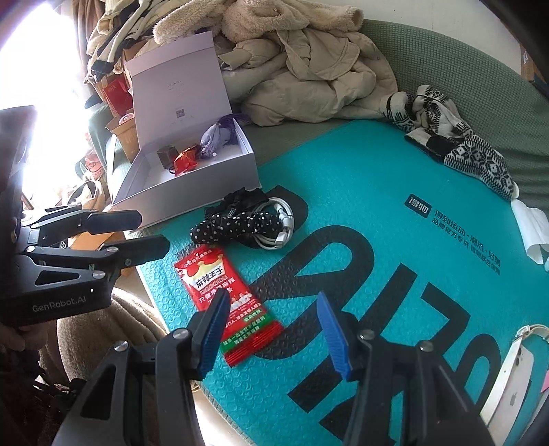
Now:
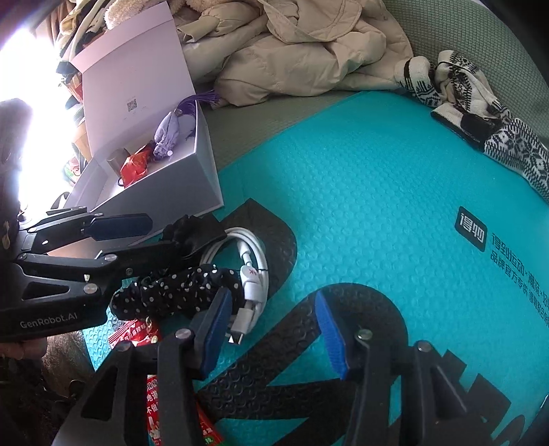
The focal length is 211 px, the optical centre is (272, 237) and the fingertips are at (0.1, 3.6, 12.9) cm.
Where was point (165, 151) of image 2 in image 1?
[211, 152]
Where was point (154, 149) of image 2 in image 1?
[201, 150]
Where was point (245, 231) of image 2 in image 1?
[280, 199]
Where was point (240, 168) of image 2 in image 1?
[269, 168]
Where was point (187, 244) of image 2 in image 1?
[243, 203]
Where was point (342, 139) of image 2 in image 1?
[337, 153]
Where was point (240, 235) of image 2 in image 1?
[278, 200]
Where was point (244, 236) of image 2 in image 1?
[280, 201]
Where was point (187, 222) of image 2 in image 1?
[244, 191]
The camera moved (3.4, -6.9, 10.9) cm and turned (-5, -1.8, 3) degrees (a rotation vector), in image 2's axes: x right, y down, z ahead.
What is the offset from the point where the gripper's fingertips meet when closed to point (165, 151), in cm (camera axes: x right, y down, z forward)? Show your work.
In image 1: (211, 152)
Lens distortion: too large to triangulate
Depth ≈ 25.6 cm
Right of the camera ≈ -15.3 cm
Down from the camera ≈ -12.3 cm
From the fingertips = (right, down, depth) - fingertips = (-15.3, -12.3, 25.6) - (0.1, 3.6, 12.9) = (-15.4, -15.9, 12.7) cm
Is that point where the fingertips would close? no
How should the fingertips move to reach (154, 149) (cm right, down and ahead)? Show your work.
In image 1: (201, 150)
Lens distortion: too large to triangulate
Depth ≈ 25.2 cm
Right of the camera ≈ -17.1 cm
Down from the camera ≈ -12.7 cm
From the fingertips = (right, down, depth) - fingertips = (-17.1, -12.7, 25.2) - (0.1, 3.6, 12.9) = (-17.2, -16.3, 12.3) cm
Is that point where the fingertips would close? no
